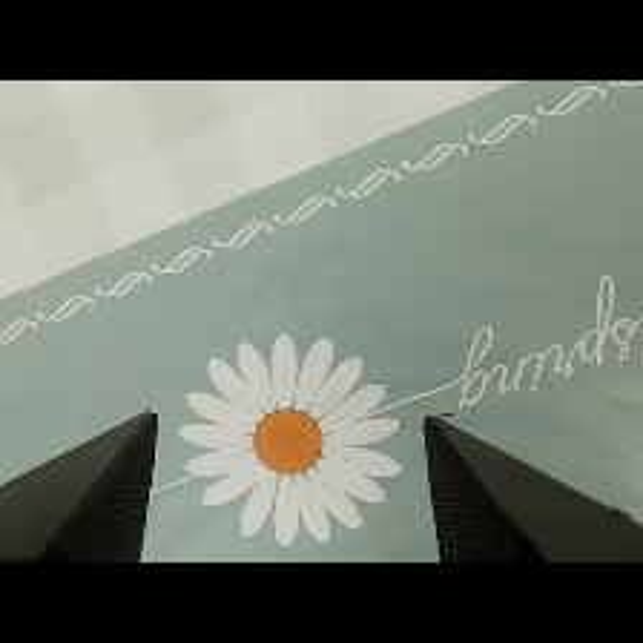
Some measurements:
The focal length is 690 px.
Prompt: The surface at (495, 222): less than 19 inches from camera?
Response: yes

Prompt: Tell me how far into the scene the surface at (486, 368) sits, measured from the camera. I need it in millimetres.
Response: It's roughly 363 millimetres from the lens.

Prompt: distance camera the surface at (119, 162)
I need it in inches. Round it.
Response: I'd estimate 14 inches.

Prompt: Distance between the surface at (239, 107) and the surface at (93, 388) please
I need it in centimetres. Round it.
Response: Straight line: 17 centimetres.

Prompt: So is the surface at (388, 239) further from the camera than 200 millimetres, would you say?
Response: yes

